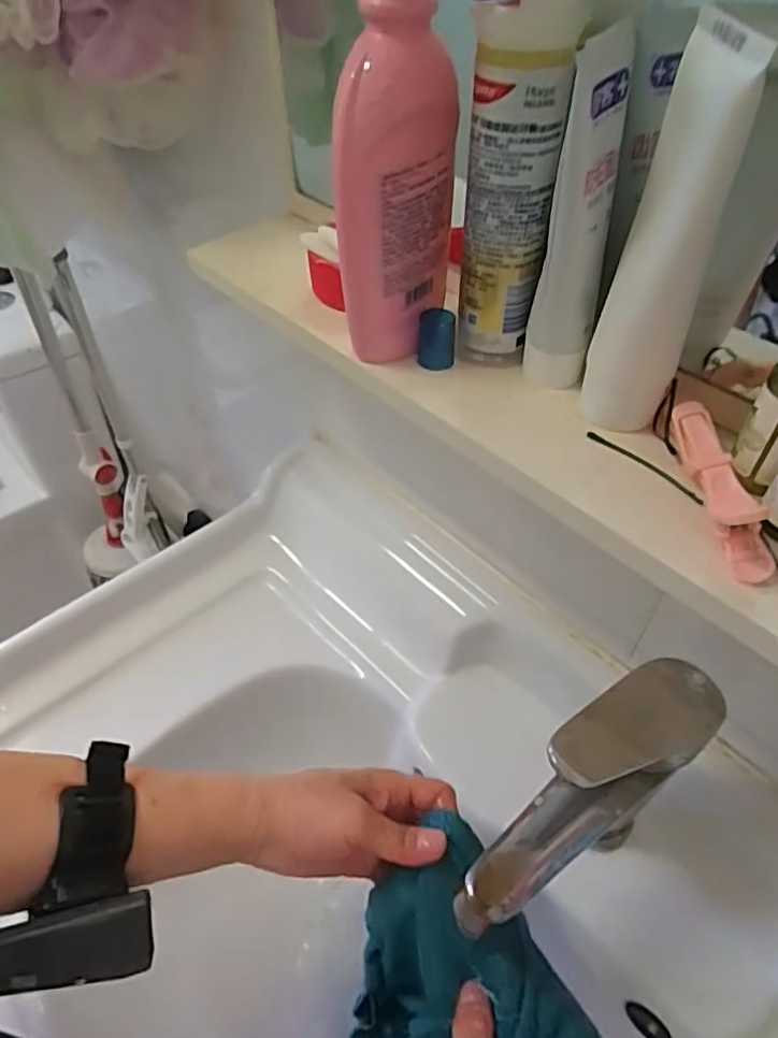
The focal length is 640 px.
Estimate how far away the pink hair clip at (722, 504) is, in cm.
25.6
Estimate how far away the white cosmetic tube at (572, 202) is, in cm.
27.3
